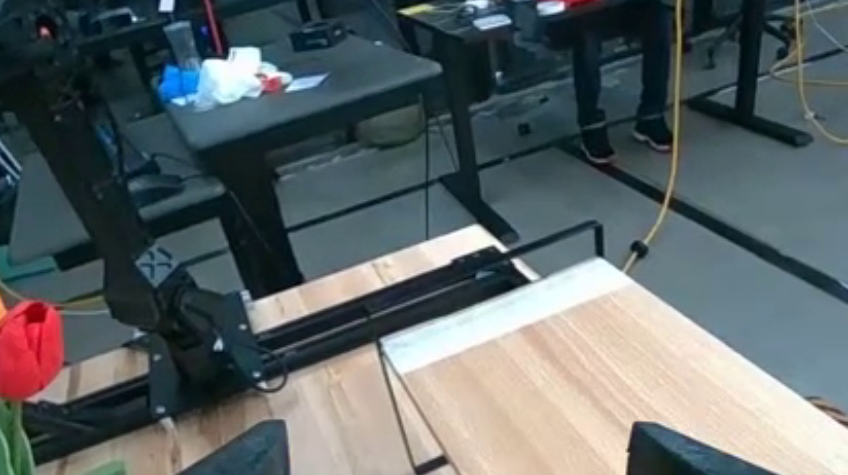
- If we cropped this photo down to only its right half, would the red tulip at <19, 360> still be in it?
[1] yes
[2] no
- [2] no
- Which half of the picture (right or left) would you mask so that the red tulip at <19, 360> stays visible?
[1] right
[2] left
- [1] right
